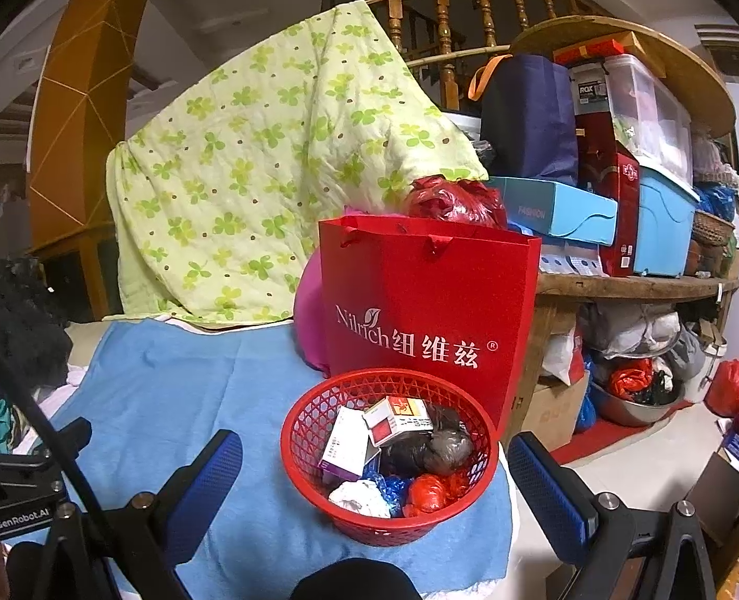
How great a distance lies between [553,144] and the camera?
0.60m

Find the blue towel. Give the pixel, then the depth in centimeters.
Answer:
(185, 387), 62.8 centimeters

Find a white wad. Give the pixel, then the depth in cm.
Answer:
(359, 496), 28.6 cm

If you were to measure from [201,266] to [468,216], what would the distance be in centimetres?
97.8

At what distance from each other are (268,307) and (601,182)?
1085mm

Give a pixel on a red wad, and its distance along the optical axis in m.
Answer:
(427, 491), 0.284 m

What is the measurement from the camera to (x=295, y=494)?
370mm

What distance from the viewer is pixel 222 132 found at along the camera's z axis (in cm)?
106.6

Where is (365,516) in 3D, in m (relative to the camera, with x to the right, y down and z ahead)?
(-0.004, 0.182, 0.225)

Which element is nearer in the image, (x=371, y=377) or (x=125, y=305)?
(x=371, y=377)

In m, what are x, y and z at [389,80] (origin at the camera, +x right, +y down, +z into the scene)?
(0.065, -0.757, 0.903)

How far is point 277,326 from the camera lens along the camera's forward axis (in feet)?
3.19

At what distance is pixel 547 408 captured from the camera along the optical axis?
81.4cm

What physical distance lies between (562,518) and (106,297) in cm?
149.2

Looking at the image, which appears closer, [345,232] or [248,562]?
[248,562]

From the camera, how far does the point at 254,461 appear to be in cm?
42.8

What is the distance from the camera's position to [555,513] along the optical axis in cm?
6.2

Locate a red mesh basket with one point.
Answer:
(315,413)

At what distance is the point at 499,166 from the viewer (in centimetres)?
71.1

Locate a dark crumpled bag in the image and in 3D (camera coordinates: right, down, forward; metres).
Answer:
[424, 444], at (0.062, 0.160, 0.326)

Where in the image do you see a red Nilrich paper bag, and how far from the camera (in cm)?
(429, 314), 40.4 cm

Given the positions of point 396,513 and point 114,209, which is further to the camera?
point 114,209

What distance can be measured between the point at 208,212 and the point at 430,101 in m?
0.90
